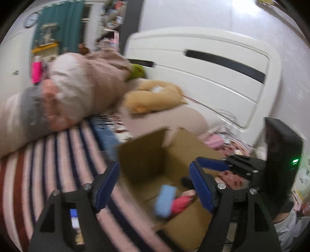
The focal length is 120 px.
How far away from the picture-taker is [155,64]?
2.876ft

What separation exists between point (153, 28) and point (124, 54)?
19.01 inches

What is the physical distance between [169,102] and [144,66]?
25.78 inches

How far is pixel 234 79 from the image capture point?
0.475 m

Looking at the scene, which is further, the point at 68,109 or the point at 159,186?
the point at 68,109

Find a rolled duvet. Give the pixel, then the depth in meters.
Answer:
[64,97], 0.379 meters

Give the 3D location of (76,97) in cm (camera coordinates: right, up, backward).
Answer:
(-33.4, 14.4, -41.7)

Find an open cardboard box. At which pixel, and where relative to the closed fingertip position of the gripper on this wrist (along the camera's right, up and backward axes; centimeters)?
[147,155], offset (-1.7, -2.3, -14.6)

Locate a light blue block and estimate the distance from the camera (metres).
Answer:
(164, 200), 0.212 metres

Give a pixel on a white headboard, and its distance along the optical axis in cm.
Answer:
(213, 73), 55.8 cm

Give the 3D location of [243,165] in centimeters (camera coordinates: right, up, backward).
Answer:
(14.5, -5.6, -14.7)

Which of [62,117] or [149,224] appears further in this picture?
[62,117]

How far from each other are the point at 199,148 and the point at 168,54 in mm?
788

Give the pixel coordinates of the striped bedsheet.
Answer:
(39,159)

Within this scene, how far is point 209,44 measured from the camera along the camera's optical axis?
0.513 m

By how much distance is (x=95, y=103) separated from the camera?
53.4 cm

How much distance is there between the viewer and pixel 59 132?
0.455m

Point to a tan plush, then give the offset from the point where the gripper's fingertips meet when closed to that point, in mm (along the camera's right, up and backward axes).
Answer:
[155,98], offset (3, 175, -379)

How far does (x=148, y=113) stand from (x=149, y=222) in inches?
16.64

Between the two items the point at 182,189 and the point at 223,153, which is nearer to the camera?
the point at 182,189

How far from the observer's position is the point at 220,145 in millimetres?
456

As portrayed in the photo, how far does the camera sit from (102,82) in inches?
19.21

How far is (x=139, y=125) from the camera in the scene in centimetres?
48.3
